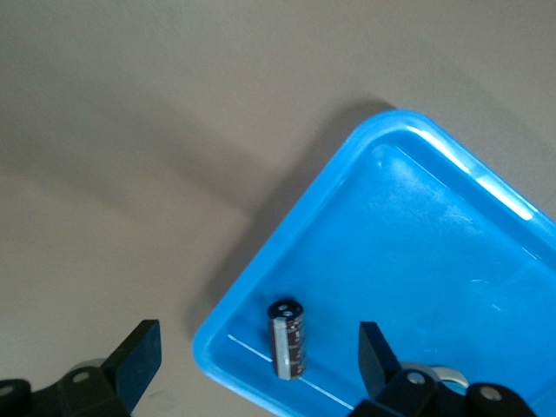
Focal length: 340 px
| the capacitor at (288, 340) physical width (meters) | 0.027 |
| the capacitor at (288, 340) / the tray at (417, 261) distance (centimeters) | 12.2 |
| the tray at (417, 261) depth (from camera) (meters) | 0.275 |
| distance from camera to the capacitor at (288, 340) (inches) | 10.6 |
